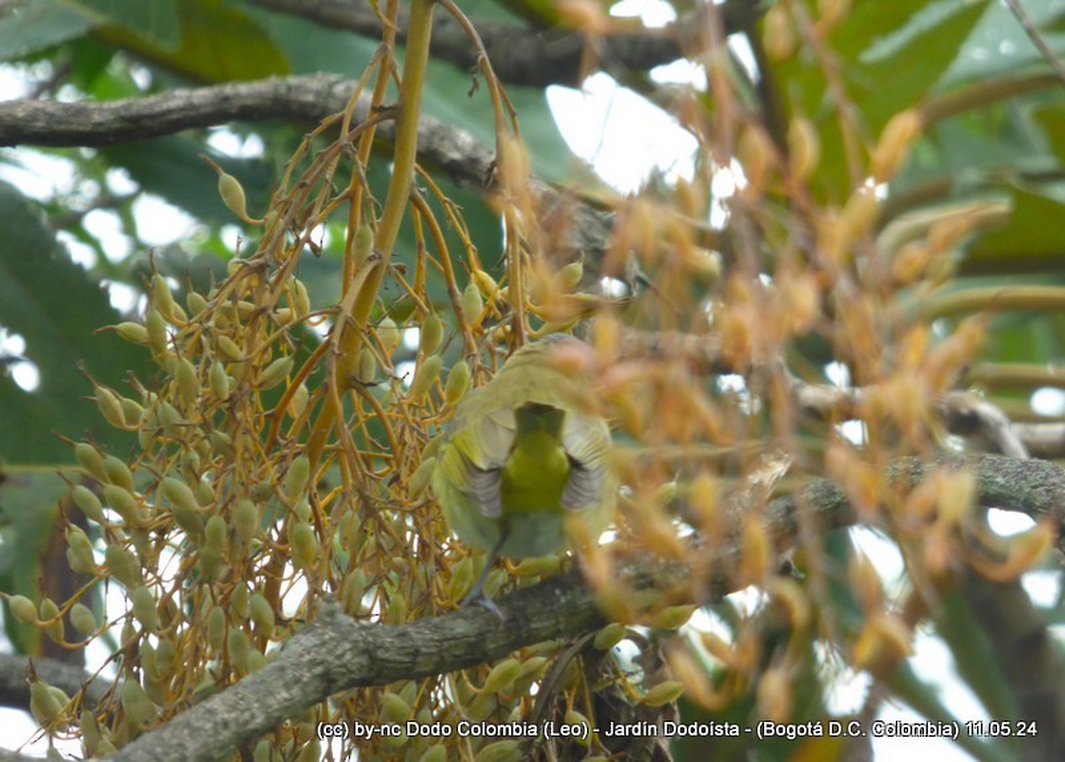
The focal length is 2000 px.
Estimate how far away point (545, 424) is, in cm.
56.0
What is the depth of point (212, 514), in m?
0.516
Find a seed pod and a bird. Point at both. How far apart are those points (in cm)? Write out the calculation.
Seed pod: pixel (803, 148), depth ≈ 41.3 cm
Bird: pixel (527, 457), depth ≈ 56.1 cm
Difference in the image plane ≈ 9.0 cm
Depth difference = 56.1 - 41.3 = 14.8 cm
Straight-line distance = sqrt(difference in the image plane^2 + depth difference^2) = sqrt(9.0^2 + 14.8^2) = 17.3 cm
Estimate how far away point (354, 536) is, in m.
0.523
